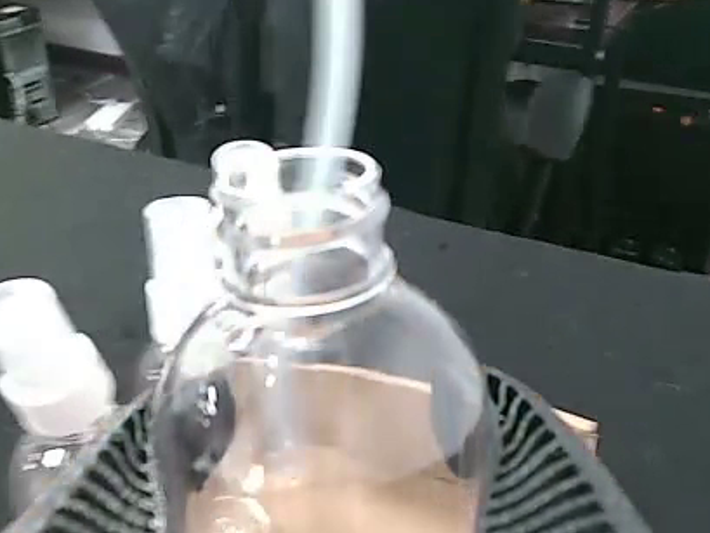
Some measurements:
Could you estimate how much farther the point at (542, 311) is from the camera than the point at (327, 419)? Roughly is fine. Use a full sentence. The offset in depth of the point at (542, 311) relative to the point at (327, 419) is 11 inches.
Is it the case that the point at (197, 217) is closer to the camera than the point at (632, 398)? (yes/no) yes
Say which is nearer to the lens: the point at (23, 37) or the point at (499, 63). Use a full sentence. Measured from the camera, the closer of the point at (23, 37) and the point at (499, 63) is the point at (499, 63).
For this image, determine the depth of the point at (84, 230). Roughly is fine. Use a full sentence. In camera coordinates, the point at (84, 230) has a depth of 18 inches.
